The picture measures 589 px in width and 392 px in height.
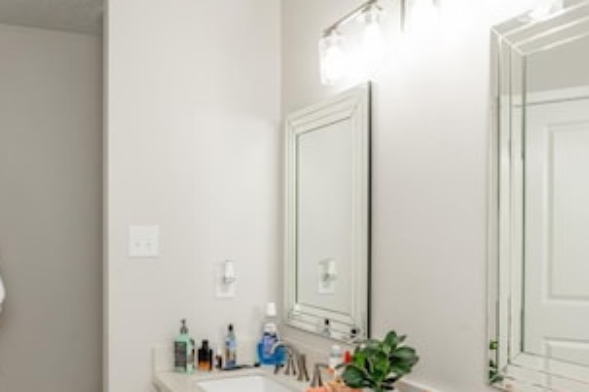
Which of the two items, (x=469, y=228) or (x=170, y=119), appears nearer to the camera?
(x=469, y=228)

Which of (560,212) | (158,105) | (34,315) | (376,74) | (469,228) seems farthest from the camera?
(34,315)

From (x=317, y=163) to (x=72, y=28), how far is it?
63.3 inches

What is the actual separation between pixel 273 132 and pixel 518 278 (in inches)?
54.1

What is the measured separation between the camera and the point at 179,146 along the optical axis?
2.39 m

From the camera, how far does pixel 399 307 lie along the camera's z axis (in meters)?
1.82

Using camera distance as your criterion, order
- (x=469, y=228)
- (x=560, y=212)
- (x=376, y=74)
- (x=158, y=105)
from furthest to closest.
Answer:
1. (x=158, y=105)
2. (x=376, y=74)
3. (x=469, y=228)
4. (x=560, y=212)

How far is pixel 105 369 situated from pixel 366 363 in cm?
112

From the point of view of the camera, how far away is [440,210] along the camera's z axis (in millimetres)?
1690

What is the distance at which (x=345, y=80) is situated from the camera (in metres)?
2.13

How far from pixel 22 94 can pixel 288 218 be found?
1.56m

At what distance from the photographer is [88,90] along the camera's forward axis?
3.14 meters

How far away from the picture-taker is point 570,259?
1322 mm

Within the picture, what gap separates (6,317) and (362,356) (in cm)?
203

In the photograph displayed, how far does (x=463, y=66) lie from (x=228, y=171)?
111 centimetres

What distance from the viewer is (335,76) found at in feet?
6.80

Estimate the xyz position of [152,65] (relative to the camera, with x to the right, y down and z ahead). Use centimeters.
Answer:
(-56, -50, 238)

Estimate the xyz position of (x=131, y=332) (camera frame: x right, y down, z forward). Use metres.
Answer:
(-0.64, 0.54, 2.24)

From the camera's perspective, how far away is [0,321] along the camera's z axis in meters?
2.83

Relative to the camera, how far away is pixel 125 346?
7.30ft

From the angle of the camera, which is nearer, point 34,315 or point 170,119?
point 170,119

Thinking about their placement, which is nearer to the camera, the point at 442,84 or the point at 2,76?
the point at 442,84

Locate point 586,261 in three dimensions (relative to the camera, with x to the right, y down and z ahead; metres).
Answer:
(0.61, 0.14, 1.29)
